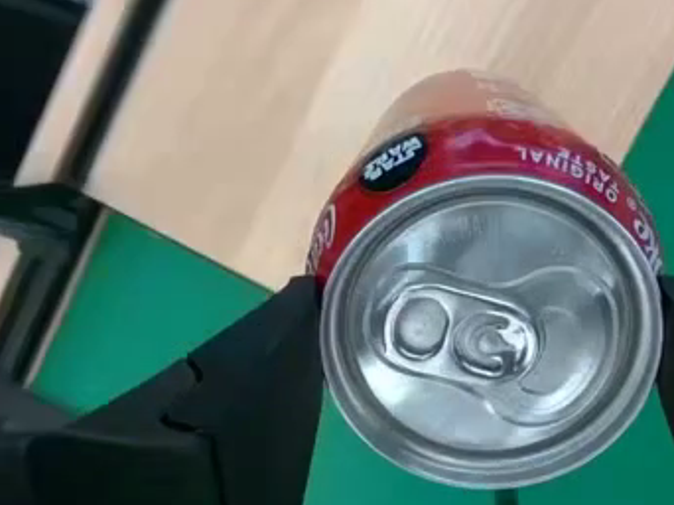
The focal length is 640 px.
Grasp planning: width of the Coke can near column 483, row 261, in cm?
Around 6.2 centimetres
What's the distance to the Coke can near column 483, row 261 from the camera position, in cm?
Around 10.4 centimetres
